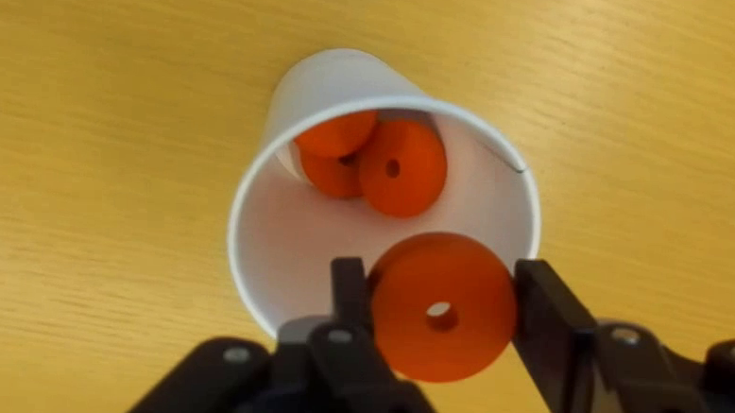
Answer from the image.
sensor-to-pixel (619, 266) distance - 35.1 centimetres.
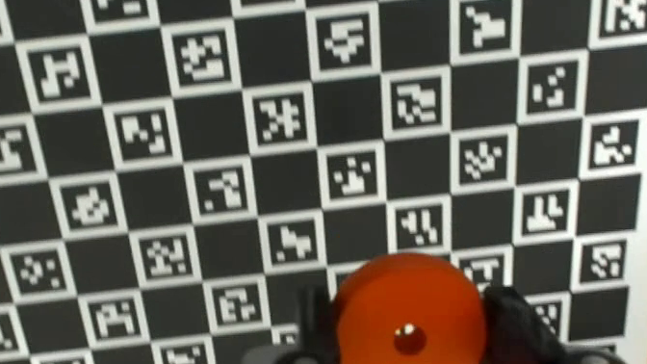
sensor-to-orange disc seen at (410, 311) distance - 15.9 centimetres.
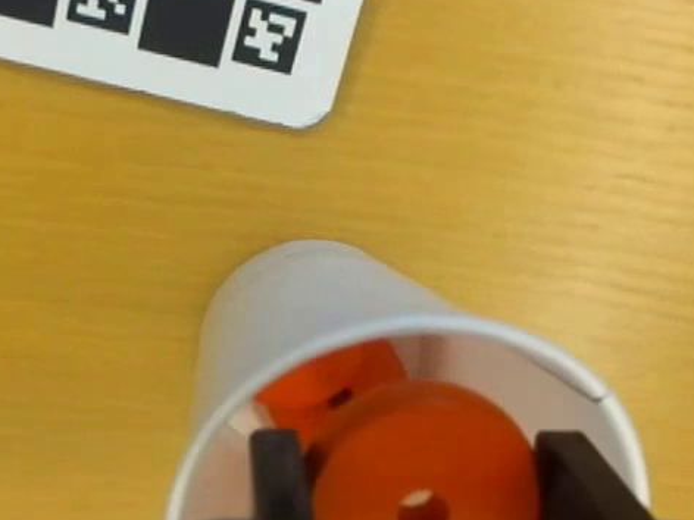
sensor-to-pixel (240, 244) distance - 28.4 centimetres.
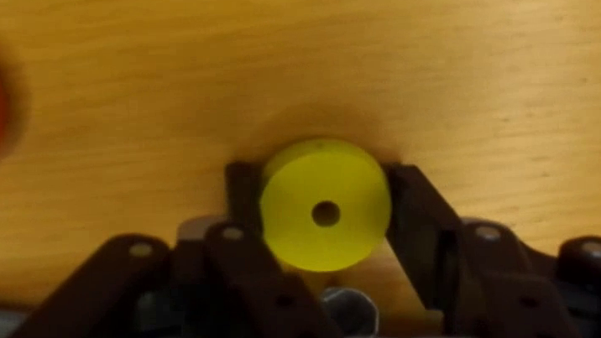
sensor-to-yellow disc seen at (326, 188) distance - 16.7 centimetres.
